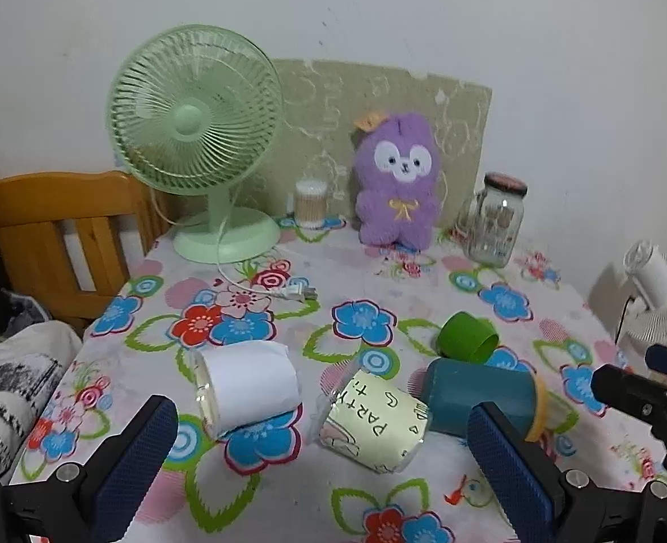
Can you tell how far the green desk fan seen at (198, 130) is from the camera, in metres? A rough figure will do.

0.35 m.

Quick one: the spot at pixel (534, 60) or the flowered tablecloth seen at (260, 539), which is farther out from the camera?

The spot at pixel (534, 60).

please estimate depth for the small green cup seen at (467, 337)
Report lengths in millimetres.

321 mm.

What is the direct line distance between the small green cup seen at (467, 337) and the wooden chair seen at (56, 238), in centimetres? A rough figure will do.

81 cm.

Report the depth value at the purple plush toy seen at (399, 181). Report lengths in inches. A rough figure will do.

20 in.

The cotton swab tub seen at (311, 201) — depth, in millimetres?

573 mm.

